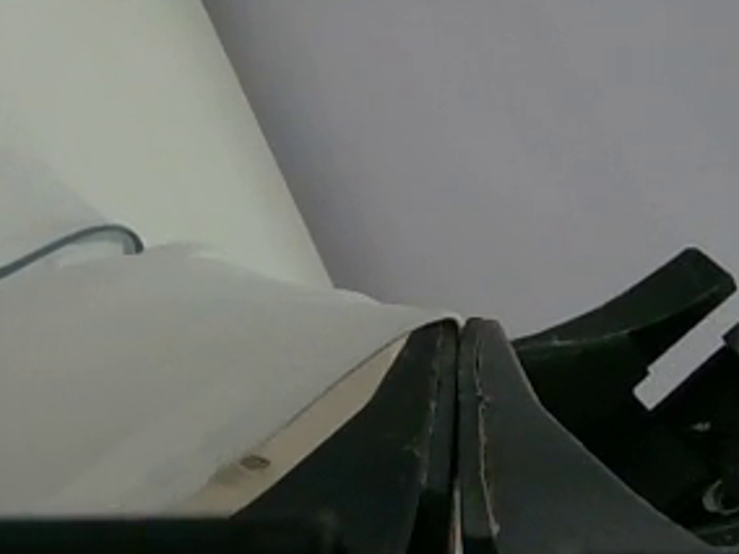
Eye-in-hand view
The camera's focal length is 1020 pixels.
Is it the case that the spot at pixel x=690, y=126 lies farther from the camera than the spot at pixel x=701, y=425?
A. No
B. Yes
B
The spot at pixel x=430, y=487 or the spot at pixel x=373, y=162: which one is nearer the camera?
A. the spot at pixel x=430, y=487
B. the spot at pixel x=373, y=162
A
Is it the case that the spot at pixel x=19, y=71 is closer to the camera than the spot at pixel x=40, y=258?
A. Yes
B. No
B
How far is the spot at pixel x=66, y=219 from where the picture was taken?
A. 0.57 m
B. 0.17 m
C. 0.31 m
A
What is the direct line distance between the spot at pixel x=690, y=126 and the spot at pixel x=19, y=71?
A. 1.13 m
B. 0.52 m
B
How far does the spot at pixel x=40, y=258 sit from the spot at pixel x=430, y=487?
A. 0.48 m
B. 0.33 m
A
